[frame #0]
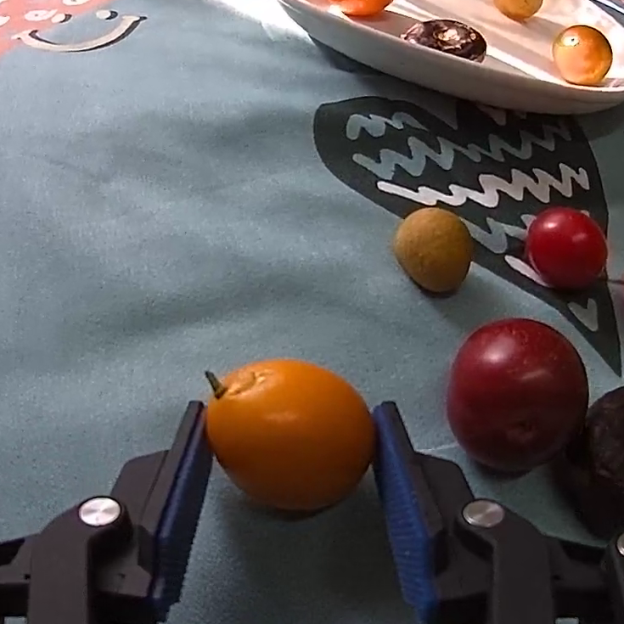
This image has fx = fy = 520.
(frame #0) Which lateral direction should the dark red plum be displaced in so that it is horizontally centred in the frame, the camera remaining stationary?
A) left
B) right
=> A) left
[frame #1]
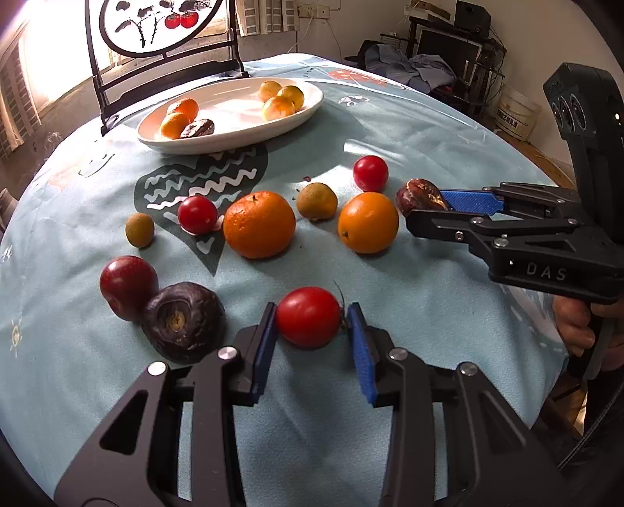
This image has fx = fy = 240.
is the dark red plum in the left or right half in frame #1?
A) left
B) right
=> A) left
